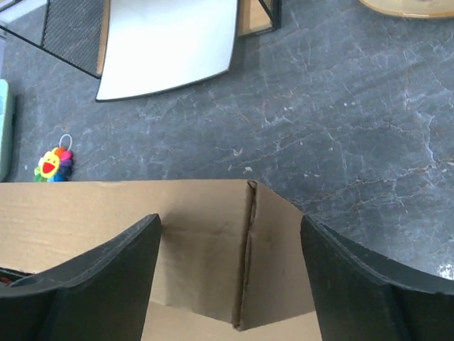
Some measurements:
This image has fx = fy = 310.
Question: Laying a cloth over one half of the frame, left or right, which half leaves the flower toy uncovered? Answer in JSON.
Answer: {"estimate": "right"}

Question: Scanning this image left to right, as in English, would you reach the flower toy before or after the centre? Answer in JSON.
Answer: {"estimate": "before"}

